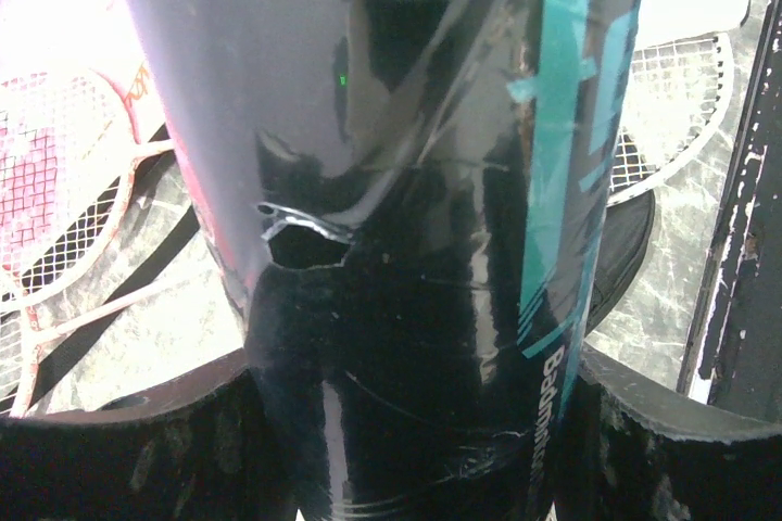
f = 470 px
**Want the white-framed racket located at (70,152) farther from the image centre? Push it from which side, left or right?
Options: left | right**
right

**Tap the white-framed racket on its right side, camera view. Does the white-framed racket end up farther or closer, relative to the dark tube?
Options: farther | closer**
farther

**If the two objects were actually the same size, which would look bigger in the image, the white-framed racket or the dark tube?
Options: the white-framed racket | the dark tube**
the dark tube

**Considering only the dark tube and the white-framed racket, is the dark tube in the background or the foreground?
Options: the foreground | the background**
the foreground

